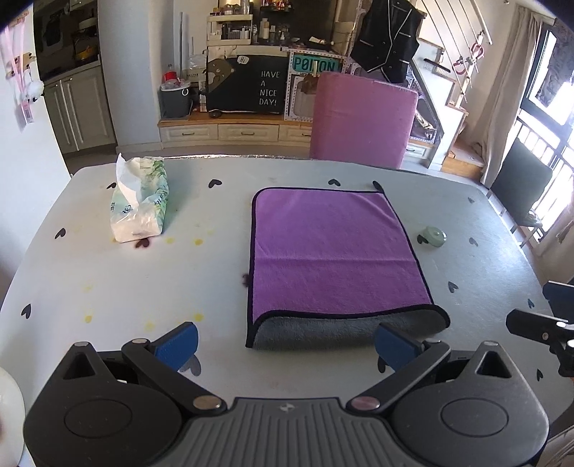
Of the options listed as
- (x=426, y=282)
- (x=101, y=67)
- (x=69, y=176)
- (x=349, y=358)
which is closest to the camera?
(x=349, y=358)

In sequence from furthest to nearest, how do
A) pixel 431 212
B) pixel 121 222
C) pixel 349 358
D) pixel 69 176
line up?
pixel 69 176 → pixel 431 212 → pixel 121 222 → pixel 349 358

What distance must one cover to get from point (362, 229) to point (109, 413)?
1.567 ft

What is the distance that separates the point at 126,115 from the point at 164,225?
196.3cm

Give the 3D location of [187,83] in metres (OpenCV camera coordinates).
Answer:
(-0.769, -1.394, 1.664)

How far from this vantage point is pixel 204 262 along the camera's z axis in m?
0.402

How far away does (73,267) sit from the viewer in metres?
0.362

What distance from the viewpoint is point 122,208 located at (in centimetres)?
38.1

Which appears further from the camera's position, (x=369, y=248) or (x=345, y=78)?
(x=345, y=78)

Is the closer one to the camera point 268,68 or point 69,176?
point 69,176

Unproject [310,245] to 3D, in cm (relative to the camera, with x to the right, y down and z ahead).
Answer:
(4.1, -2.7, 44.0)

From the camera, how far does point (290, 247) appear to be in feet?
1.419

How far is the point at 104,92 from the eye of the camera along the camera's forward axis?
145.0 centimetres

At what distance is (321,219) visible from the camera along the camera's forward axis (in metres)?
0.481

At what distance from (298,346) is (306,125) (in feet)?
6.449

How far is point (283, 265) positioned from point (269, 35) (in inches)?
74.22

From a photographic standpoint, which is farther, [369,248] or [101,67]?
[101,67]

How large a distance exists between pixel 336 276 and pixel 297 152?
1807 mm

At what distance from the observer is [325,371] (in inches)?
12.45

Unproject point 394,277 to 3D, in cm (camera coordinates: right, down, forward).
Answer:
(17.8, 2.7, 41.4)

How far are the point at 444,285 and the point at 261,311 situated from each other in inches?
12.74

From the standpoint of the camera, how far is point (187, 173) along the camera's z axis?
1.769ft

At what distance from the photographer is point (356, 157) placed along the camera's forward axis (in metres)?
1.845
